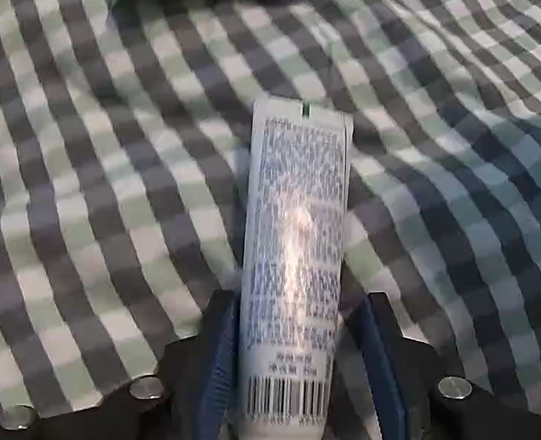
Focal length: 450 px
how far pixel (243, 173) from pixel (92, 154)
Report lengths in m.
0.054
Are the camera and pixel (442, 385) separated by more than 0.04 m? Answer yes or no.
yes
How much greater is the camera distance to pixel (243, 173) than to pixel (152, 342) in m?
0.026
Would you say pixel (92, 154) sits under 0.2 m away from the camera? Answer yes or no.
yes
